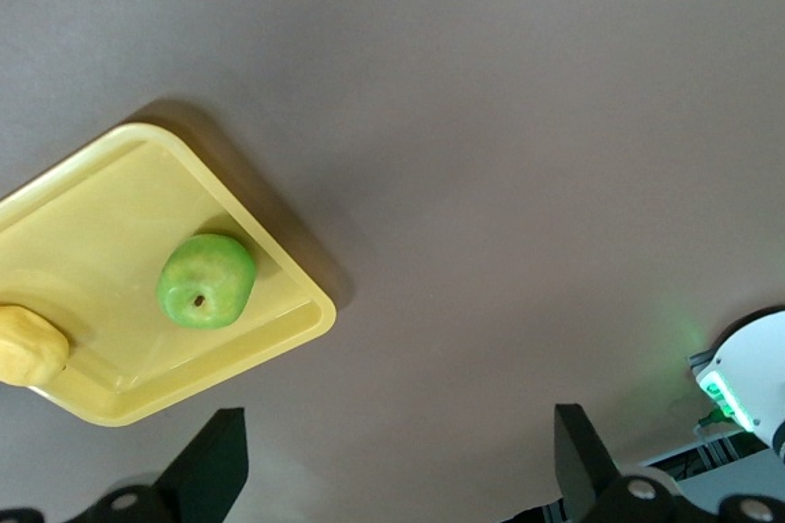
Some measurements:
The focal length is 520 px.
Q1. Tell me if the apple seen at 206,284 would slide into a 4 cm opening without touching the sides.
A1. No

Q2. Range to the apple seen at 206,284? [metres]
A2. 0.430

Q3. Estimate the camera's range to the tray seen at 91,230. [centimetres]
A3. 46.6

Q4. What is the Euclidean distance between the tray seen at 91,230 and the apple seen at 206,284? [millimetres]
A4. 133

